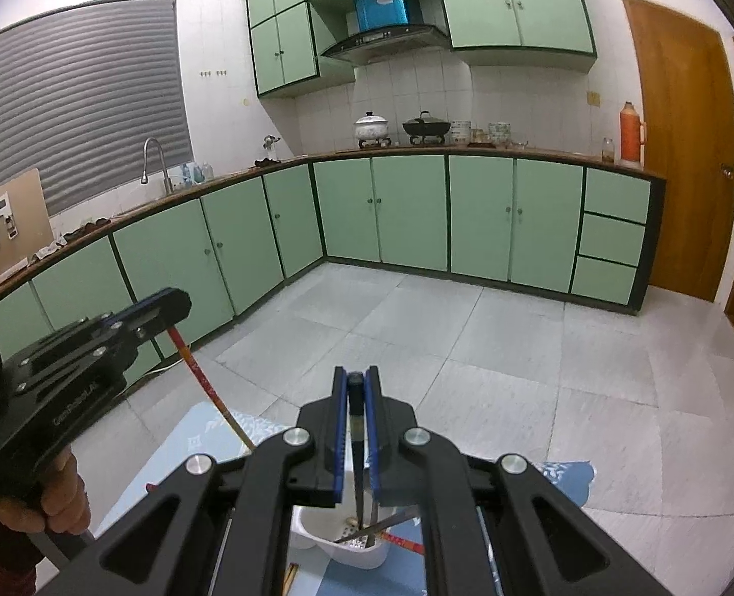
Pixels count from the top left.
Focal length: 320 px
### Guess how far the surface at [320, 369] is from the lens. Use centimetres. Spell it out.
One hundred twenty-nine centimetres.

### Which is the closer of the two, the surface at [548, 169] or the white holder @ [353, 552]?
The white holder @ [353, 552].

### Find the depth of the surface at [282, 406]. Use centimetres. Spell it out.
One hundred eleven centimetres.

